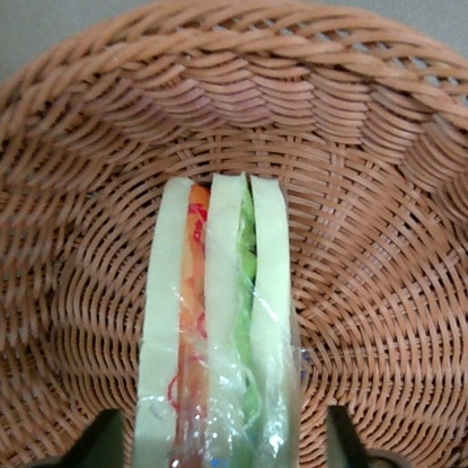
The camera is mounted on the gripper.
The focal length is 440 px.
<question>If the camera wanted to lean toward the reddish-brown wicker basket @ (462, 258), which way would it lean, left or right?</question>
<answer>right</answer>
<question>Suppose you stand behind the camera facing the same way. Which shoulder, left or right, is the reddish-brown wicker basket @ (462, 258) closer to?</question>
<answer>right</answer>
